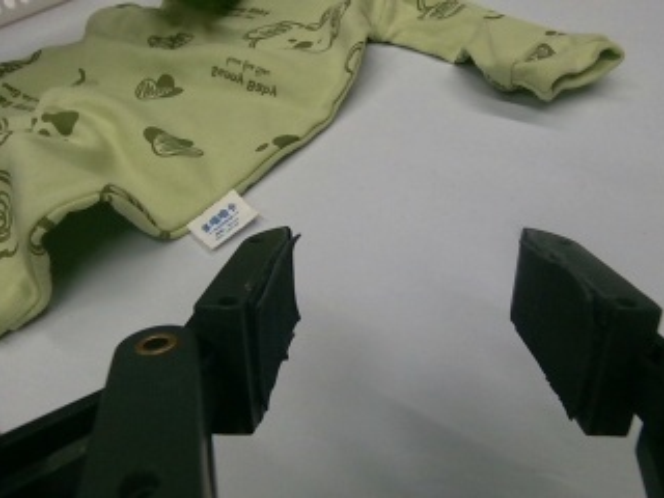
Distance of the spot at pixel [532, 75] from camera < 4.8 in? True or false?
False

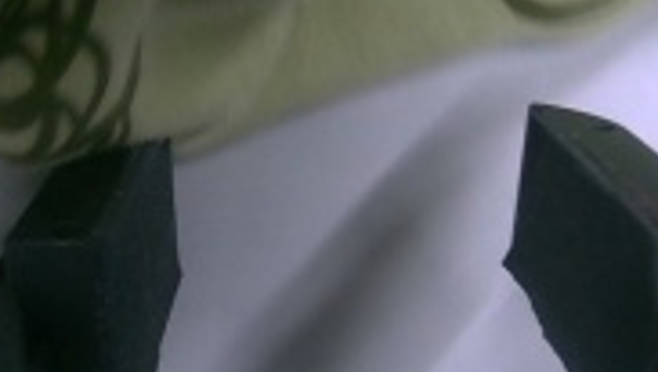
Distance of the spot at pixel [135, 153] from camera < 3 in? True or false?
False

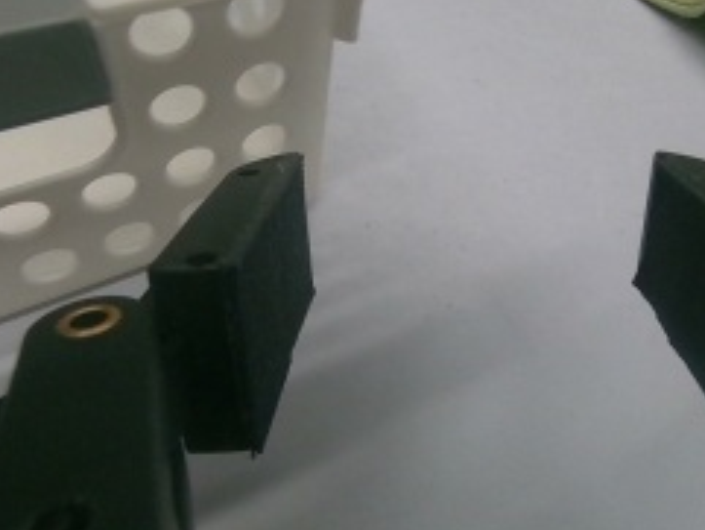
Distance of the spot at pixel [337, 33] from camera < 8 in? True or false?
True

